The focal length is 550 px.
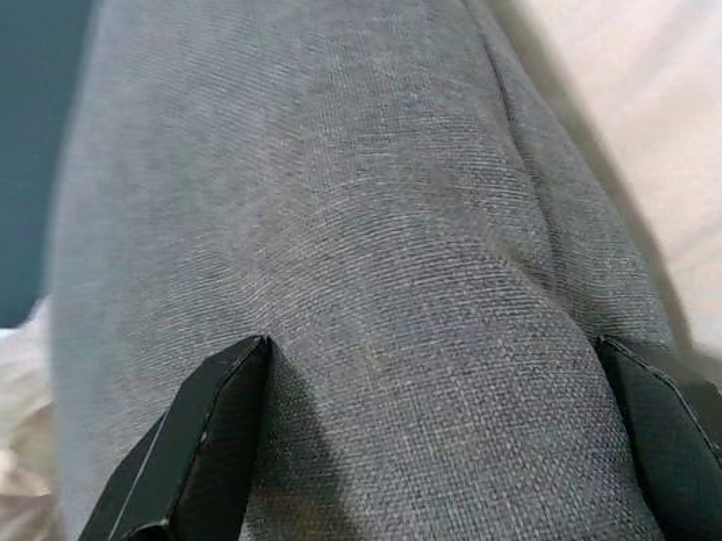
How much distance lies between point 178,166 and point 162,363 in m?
0.050

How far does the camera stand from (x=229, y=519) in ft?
0.281

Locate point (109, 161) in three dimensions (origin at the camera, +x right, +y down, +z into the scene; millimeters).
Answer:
(-75, -32, 169)

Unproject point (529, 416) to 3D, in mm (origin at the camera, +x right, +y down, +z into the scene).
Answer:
(26, 23, 83)

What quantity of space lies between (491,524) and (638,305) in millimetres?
53

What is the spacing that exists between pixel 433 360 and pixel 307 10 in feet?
0.299

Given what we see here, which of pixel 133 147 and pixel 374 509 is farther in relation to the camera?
pixel 133 147

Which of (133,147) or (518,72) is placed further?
(133,147)

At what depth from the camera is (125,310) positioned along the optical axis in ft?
0.467

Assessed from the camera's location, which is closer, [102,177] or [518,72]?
[518,72]

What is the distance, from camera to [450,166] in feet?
0.350

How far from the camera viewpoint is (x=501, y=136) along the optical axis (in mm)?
114

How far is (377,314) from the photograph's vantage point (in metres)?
0.096

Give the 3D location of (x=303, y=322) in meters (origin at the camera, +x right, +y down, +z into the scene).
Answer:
(-0.011, 0.010, 0.105)

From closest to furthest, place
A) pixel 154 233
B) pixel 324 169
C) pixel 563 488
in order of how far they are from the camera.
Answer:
pixel 563 488 < pixel 324 169 < pixel 154 233

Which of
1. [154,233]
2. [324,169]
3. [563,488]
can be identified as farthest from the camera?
[154,233]

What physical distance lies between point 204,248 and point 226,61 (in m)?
0.049

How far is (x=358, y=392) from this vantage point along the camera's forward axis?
0.307ft

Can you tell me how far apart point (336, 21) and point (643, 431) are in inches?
4.18

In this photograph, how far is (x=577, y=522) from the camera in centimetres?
7.8

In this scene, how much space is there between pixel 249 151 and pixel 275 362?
49 millimetres

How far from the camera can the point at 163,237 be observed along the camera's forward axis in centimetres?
14.0

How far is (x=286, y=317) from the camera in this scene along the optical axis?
4.26 inches
